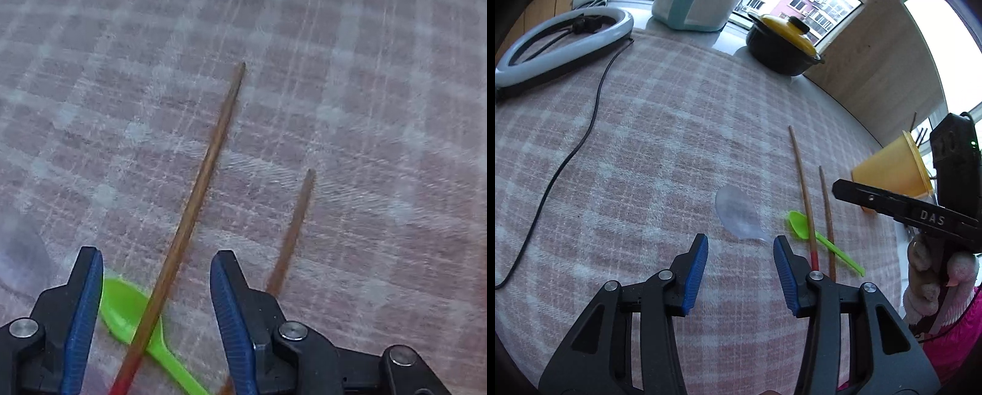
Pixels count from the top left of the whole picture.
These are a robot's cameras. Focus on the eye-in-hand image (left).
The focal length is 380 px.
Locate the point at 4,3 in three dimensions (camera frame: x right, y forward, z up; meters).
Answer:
(-0.201, 0.249, 0.170)

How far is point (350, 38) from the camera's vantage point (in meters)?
0.21

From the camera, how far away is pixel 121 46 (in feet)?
0.72

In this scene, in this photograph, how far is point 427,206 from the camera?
0.578 feet

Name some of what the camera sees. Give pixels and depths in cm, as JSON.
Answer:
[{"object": "chopsticks", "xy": [184, 229], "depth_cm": 17.9}, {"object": "green spoon", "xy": [176, 370], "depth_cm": 15.9}]

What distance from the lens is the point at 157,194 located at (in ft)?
0.62

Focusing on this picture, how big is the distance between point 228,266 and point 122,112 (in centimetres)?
13.1

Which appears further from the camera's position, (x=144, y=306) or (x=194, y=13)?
(x=194, y=13)

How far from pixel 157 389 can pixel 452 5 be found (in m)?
0.29

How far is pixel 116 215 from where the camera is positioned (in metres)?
0.19

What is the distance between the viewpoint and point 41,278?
0.18 m

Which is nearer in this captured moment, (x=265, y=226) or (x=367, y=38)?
(x=265, y=226)

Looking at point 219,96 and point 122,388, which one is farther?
point 219,96

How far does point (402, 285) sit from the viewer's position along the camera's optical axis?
16.8 centimetres

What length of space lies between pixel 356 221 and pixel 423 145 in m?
0.06

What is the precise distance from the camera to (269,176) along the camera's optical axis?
0.615ft

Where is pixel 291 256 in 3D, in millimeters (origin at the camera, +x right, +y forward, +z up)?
(23, 176, -27)

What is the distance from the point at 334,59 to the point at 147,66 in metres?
0.11
